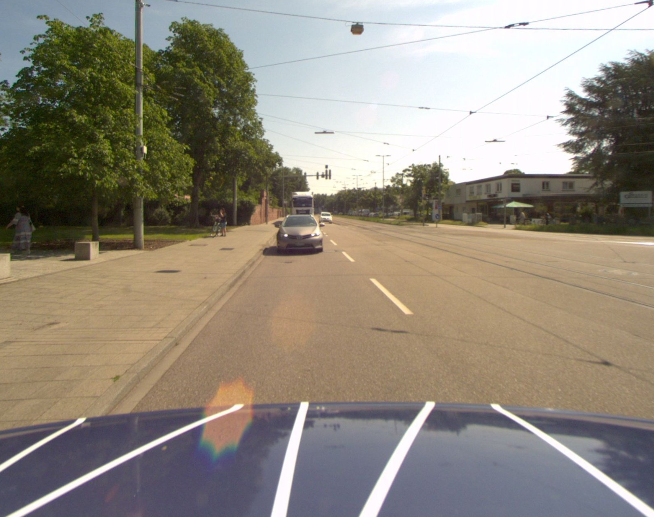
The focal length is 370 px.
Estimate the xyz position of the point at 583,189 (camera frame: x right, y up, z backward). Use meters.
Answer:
(35.39, 9.87, -53.46)

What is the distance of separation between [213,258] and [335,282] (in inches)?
217

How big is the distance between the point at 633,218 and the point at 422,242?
32.7m

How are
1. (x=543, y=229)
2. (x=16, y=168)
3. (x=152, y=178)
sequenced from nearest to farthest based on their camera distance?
(x=16, y=168)
(x=152, y=178)
(x=543, y=229)

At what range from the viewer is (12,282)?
772cm

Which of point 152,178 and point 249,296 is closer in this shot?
point 249,296

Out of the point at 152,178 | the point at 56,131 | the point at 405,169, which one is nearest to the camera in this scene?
the point at 56,131

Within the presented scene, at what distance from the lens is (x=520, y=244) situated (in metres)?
19.6

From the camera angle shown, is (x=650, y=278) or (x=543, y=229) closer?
(x=650, y=278)

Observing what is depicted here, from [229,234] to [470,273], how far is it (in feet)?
51.1

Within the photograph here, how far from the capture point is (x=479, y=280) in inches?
374

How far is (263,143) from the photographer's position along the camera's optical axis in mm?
24761

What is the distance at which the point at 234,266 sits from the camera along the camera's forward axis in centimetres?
1086

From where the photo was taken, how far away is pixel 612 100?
39401mm

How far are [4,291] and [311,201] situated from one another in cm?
3801

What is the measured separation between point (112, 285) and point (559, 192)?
195 feet

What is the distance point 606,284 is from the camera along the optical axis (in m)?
9.33

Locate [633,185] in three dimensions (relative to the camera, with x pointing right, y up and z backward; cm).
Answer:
(3219, 788, -4095)

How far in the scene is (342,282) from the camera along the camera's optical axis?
346 inches

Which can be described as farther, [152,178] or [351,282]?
[152,178]

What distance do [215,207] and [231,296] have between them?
26318 millimetres

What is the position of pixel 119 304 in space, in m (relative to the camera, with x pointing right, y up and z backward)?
(-3.64, -0.79, -6.38)

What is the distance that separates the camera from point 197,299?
6.94 m
